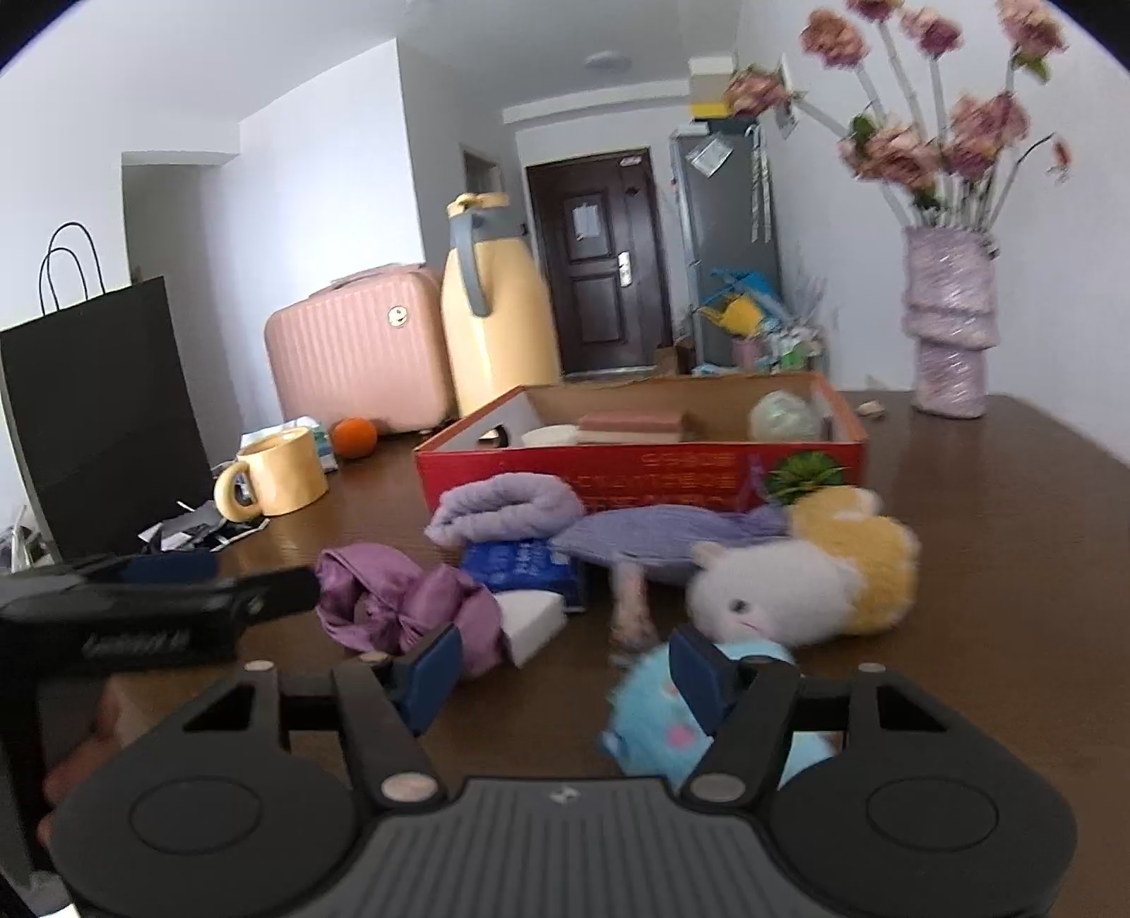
- If this photo were rotated 180 degrees, which would then sit nearer the top edge, the blue plush seen at [656, 719] or the blue packet seen at [519, 565]?
- the blue plush
- If the lilac headband were pushed toward the right edge of the photo, would it get horizontally farther from the white-and-yellow plush seen at [798, 573]?
- no
- With zero at the image's left edge, would a horizontal ruler reading at the lilac headband exceed one at the white-and-yellow plush seen at [798, 573]?
- no
- If the purple satin bow is going to bump into the blue plush seen at [656, 719] by moving sideways, it has to move which way in the picture, left or right?
- right
- If you cropped rows off the bottom of the photo one at a time, which of the white-and-yellow plush seen at [798, 573] or the blue plush seen at [656, 719] would disappear first?
- the blue plush
